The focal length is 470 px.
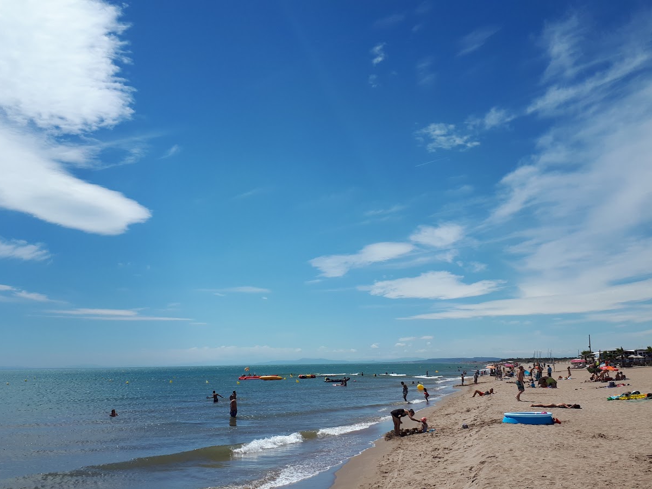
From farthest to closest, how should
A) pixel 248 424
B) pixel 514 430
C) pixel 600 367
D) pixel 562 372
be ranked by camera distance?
1. pixel 562 372
2. pixel 600 367
3. pixel 248 424
4. pixel 514 430

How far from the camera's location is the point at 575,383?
37027 mm

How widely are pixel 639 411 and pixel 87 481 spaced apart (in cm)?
1947

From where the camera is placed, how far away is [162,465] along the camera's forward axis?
17.4 meters

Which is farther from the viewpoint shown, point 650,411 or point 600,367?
point 600,367

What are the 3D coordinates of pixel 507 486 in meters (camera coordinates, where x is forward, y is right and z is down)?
(8.16, 3.18, 4.25)

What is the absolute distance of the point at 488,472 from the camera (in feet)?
30.3

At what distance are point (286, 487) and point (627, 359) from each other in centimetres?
6009

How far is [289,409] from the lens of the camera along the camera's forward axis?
36.5 m

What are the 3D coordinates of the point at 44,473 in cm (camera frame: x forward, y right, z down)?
(1611, -972, 791)

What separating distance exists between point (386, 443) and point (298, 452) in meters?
3.65

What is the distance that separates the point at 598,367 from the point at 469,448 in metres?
40.4

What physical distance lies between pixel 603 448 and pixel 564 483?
367 centimetres

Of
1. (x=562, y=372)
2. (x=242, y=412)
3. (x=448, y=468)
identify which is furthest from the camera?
(x=562, y=372)

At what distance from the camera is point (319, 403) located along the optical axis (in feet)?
136

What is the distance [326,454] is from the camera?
18.2 meters

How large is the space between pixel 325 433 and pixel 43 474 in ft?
40.1

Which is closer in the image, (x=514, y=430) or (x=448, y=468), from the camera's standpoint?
(x=448, y=468)

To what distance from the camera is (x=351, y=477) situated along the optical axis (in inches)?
543

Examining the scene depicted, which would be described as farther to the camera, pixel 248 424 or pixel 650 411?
pixel 248 424

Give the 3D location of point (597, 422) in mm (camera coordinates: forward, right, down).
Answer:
(14808, 8680, 5703)

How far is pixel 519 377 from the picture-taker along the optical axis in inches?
920

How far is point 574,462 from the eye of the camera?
944 cm
